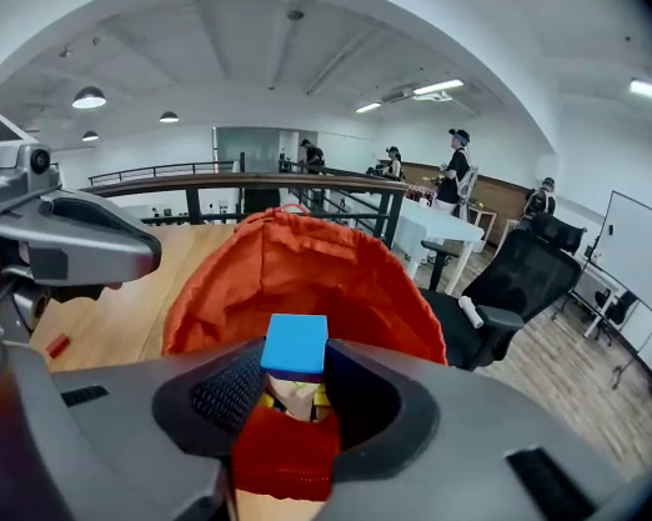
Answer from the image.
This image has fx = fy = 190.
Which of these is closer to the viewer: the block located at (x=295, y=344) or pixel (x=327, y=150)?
The block located at (x=295, y=344)
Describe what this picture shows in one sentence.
A robot gripper holds a blue block in front of an open orange-red fabric bag on a wooden table, with an office chair, railings and several people in a white room behind.
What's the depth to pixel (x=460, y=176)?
~2.02 meters
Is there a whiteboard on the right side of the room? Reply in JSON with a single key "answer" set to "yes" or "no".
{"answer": "yes"}
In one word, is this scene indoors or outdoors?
Indoors
